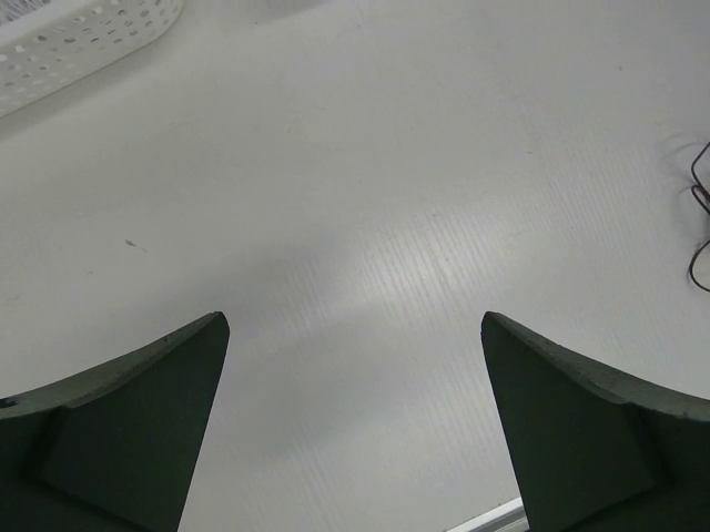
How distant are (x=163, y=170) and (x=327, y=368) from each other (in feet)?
0.598

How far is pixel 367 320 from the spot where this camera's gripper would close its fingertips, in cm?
16.1

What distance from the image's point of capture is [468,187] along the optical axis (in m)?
0.313

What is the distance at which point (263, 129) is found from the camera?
1.019 feet

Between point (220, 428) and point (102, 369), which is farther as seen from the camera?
point (220, 428)

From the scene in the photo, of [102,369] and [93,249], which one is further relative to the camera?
[93,249]

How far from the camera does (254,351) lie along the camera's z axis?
30.7 cm

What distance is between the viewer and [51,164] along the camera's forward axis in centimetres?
30.6

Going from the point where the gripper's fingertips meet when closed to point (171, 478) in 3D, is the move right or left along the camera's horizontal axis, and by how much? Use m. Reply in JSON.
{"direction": "left", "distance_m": 0.041}

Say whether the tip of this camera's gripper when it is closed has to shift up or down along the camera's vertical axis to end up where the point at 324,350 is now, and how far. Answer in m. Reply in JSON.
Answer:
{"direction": "down", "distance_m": 0.035}

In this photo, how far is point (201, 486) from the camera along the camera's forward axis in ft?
1.001

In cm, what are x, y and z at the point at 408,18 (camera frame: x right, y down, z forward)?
(4.9, -19.3, 31.7)

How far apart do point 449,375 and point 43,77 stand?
330mm

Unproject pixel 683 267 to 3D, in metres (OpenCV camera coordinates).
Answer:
(0.255, -0.008, 0.315)

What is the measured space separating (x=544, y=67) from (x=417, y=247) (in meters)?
0.168

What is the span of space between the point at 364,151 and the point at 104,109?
0.186 m

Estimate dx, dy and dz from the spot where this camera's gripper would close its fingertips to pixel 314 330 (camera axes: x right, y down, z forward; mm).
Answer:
(-19, 21, 158)

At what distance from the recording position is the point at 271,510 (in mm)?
305

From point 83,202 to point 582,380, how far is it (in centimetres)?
32.7

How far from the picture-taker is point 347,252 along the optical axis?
0.310 meters

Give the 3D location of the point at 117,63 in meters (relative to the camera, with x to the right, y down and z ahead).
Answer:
(-0.160, -0.152, 0.307)

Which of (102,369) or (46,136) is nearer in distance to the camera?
(102,369)

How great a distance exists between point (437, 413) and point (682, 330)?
19.5cm

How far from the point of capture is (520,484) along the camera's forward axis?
4.53 inches

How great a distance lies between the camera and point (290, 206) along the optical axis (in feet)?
1.016
